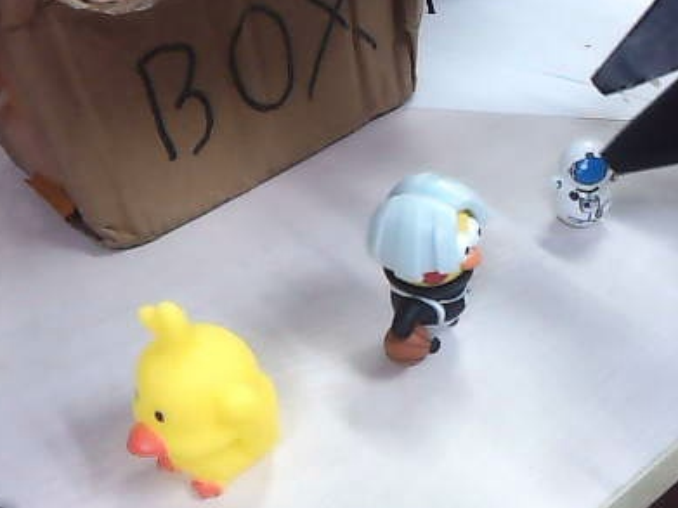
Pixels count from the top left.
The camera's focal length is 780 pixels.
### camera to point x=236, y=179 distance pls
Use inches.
It's roughly 14.2in from the lens.

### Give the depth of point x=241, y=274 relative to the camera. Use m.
The camera is 0.320m from point x=241, y=274.

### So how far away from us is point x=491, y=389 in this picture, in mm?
The camera is 258mm from point x=491, y=389.

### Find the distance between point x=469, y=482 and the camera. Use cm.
Looks like 23.1cm.

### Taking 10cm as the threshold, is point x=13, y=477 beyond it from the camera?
yes

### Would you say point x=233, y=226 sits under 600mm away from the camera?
yes

